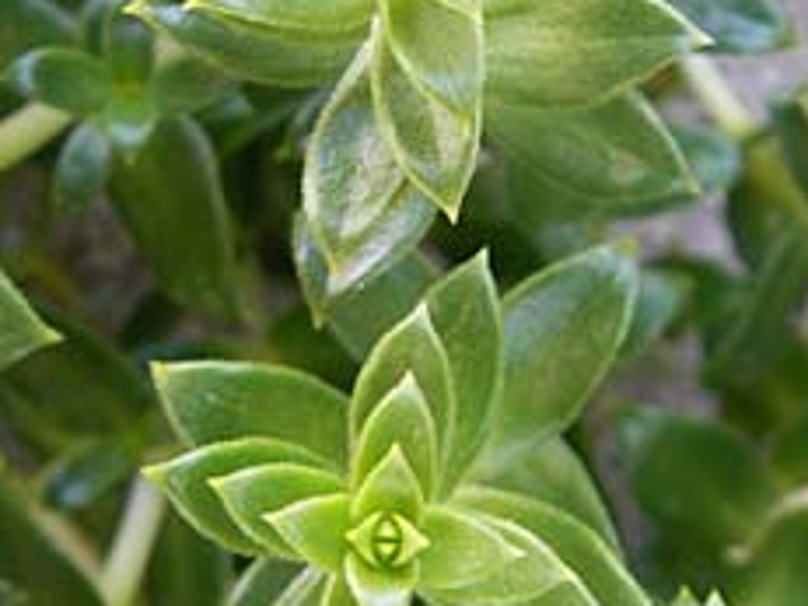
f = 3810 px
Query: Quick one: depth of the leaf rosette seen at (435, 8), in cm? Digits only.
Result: 25.8
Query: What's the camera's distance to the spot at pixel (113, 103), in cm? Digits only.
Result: 29.5
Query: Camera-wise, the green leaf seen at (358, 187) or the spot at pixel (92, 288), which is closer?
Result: green leaf seen at (358, 187)
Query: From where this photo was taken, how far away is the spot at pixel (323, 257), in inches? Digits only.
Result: 10.5
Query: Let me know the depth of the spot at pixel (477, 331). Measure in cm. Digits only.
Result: 26.7
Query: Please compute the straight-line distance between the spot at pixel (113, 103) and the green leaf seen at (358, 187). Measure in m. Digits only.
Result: 0.039
